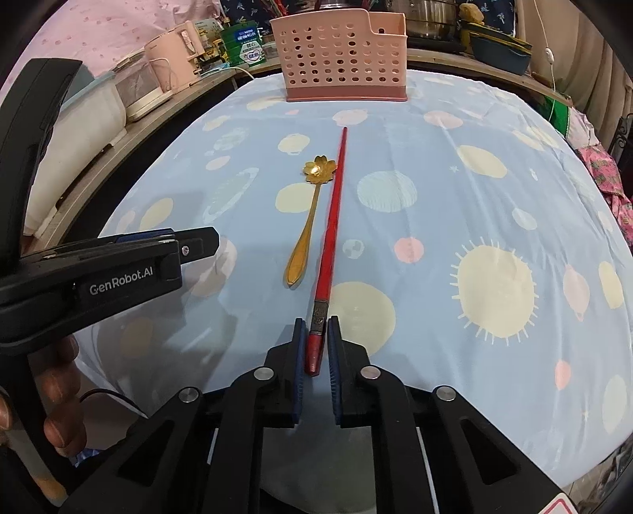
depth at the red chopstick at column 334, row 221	16 cm
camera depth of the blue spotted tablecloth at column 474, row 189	16 cm
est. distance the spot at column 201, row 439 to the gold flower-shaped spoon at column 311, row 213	15 cm
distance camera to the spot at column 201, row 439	5 cm
